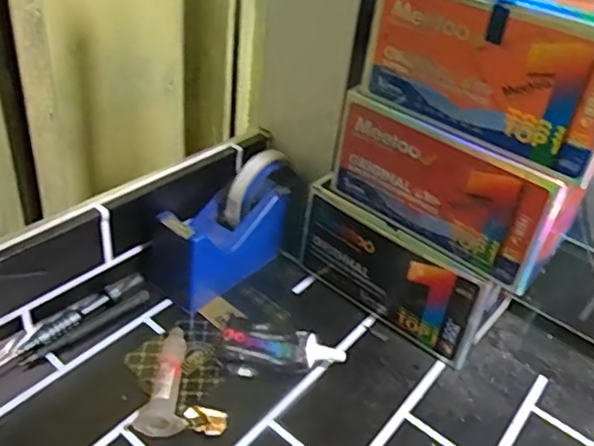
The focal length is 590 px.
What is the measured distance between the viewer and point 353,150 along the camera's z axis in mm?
478

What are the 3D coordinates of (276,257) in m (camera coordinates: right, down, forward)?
(-0.020, 0.033, 0.579)

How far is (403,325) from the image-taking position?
512mm

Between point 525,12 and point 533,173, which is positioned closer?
point 525,12

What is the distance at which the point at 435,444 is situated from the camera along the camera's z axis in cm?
44.2

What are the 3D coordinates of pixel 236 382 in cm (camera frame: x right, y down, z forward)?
(-4.7, 12.3, 46.5)

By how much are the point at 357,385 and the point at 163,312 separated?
17.7 cm

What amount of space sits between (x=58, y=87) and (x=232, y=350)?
51.4 cm

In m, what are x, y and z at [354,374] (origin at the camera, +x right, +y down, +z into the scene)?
(0.046, 0.122, 0.485)

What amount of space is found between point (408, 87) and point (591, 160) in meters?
0.131

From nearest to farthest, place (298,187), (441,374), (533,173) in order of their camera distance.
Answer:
1. (533,173)
2. (441,374)
3. (298,187)

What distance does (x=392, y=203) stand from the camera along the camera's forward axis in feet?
1.556

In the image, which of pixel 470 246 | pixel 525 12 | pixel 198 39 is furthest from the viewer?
pixel 198 39

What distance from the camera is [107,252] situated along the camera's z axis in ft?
1.636

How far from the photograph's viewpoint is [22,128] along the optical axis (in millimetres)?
810

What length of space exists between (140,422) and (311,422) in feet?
0.403

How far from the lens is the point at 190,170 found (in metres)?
0.534

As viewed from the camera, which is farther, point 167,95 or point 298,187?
point 167,95

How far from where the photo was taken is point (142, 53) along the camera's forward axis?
3.068 ft

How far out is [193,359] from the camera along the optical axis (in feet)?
1.566

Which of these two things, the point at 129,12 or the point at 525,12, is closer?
the point at 525,12

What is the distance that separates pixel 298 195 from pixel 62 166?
0.476 metres

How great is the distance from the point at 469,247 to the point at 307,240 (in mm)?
160
